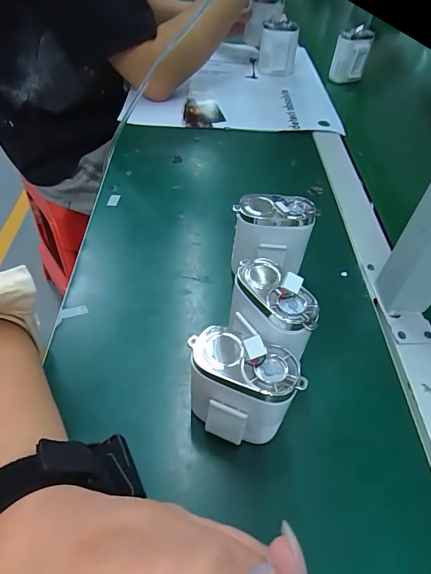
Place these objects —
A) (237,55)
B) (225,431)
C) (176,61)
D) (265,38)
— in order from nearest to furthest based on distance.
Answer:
(225,431)
(176,61)
(265,38)
(237,55)

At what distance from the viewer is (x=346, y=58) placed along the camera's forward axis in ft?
2.178

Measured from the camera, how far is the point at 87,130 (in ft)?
2.414

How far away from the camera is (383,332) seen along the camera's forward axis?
0.339 metres

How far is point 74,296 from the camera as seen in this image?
0.348 meters

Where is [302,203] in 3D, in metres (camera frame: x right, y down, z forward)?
(0.075, -0.072, 0.325)

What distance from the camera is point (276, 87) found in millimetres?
696

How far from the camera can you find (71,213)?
0.858m

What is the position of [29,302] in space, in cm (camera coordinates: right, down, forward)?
(-13.4, 1.1, 27.0)

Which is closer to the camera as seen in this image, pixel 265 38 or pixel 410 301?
pixel 410 301

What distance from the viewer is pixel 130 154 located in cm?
51.4

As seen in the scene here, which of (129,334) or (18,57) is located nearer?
(129,334)

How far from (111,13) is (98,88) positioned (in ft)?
0.529

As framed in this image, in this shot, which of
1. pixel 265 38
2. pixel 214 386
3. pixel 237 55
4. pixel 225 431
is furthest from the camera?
pixel 237 55

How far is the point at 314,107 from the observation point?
78.1cm

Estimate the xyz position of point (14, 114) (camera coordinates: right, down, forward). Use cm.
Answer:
(-37.6, -32.3, 70.3)

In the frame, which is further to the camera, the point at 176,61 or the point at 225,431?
the point at 176,61

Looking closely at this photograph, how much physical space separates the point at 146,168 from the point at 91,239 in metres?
0.168

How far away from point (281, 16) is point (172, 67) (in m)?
0.226

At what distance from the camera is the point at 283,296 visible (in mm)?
264

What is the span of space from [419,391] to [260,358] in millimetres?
165

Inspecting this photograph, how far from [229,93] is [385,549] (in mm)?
698

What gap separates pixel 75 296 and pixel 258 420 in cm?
20.6
